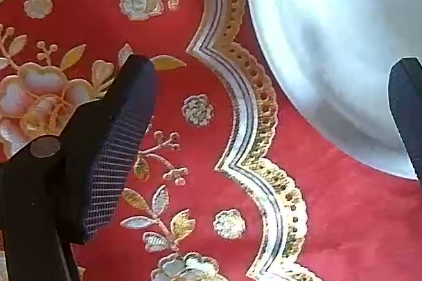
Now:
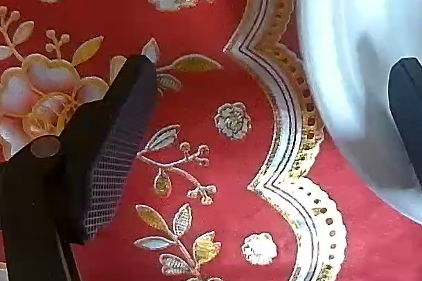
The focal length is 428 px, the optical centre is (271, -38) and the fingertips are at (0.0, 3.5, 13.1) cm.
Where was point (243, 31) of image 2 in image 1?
[202, 33]
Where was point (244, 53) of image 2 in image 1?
[204, 52]
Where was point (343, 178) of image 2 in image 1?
[298, 157]
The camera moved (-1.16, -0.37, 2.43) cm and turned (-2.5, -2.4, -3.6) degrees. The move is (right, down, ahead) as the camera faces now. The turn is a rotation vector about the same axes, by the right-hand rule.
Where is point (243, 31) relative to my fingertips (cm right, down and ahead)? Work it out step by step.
Same point in image 1: (202, 33)
Lens distortion: small
With the camera's turn undone = (202, 33) rotated by (2.5, 2.4, 3.6) degrees = (217, 10)
Shift in x = 217 - 243 = -26 px
Pixels from centre = 217 - 271 = -54 px
Depth = (focal length * move right - pixels from centre * move ahead) / shift = (428 * (-1.16) - (-54) * 2.43) / (-26) = (-496.48 - (-131.22)) / (-26) = -365.26 / (-26) = 14.0 cm
Right of the camera = (x - centre x) * depth / focal length = (243 - 271) * 14.0 / 428 = -0.9 cm
Down from the camera = (y - centre y) * depth / focal length = (31 - (-38)) * 14.0 / 428 = 2.3 cm
Offset = (right, down, depth) - fingertips = (-0.9, 2.3, 14.0) - (0.0, 3.5, 13.1) = (-0.9, -1.2, 0.9) cm
If I closed now, would that point be between the fingertips? maybe
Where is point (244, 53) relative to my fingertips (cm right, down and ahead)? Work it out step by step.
Same point in image 1: (204, 52)
Lens distortion: small
With the camera's turn undone = (204, 52) rotated by (2.5, 2.4, 3.6) degrees = (218, 28)
Shift in x = 218 - 244 = -26 px
Pixels from centre = 218 - 271 = -53 px
Depth = (focal length * move right - pixels from centre * move ahead) / shift = (428 * (-1.16) - (-53) * 2.43) / (-26) = (-496.48 - (-128.79)) / (-26) = -367.69 / (-26) = 14.1 cm
Right of the camera = (x - centre x) * depth / focal length = (244 - 271) * 14.1 / 428 = -0.9 cm
Down from the camera = (y - centre y) * depth / focal length = (53 - (-38)) * 14.1 / 428 = 3.0 cm
Offset = (right, down, depth) - fingertips = (-0.9, 3.0, 14.1) - (0.0, 3.5, 13.1) = (-0.9, -0.5, 1.0) cm
If I closed now, would that point be between the fingertips? maybe
